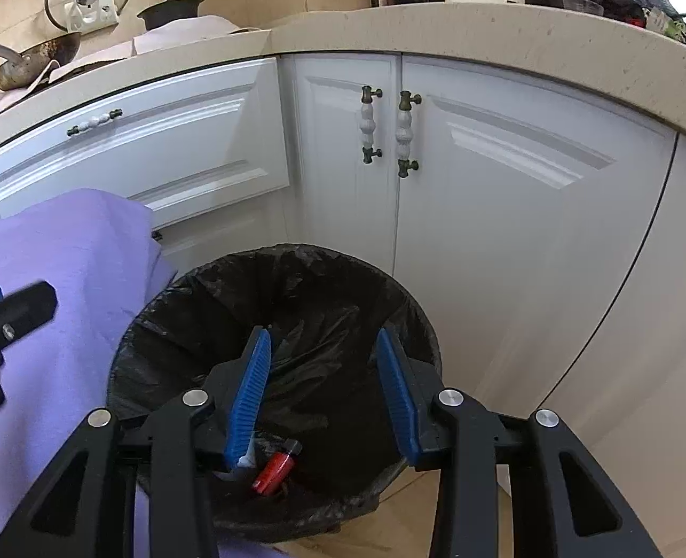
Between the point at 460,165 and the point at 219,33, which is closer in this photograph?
the point at 460,165

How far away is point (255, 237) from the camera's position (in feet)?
2.775

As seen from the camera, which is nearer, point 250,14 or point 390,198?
point 390,198

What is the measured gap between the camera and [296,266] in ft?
1.106

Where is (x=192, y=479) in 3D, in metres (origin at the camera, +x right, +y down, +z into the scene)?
(-0.029, 0.041, 0.052)

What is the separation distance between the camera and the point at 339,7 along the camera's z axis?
63.7 cm

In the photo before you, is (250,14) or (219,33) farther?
(250,14)

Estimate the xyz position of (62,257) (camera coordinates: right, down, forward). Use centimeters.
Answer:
(-24.3, -1.3, 20.9)

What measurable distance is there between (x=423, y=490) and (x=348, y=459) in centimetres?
49.3

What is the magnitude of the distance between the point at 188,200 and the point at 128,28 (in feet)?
2.567

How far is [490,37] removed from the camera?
0.212 meters

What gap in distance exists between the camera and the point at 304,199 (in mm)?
786

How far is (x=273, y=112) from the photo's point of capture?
24.88 inches

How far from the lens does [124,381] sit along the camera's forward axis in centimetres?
22.7

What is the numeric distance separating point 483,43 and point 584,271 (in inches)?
9.28

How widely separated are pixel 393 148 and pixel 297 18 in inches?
21.96

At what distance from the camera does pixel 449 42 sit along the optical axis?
0.831ft

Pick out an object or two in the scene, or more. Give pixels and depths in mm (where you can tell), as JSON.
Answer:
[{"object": "white corner cabinets", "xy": [482, 209], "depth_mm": 351}, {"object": "bin", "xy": [275, 379]}]
